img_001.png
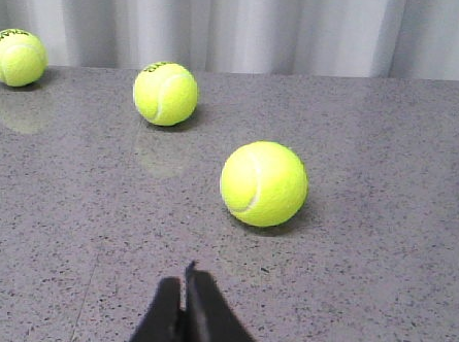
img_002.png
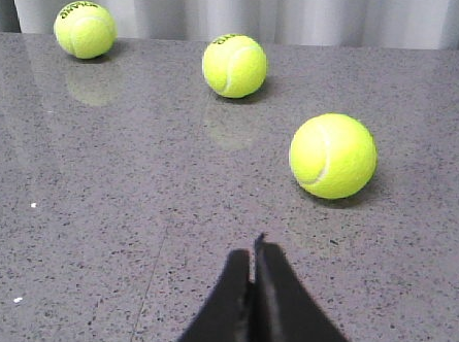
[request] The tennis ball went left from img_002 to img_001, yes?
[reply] Yes
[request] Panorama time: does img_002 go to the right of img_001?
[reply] No
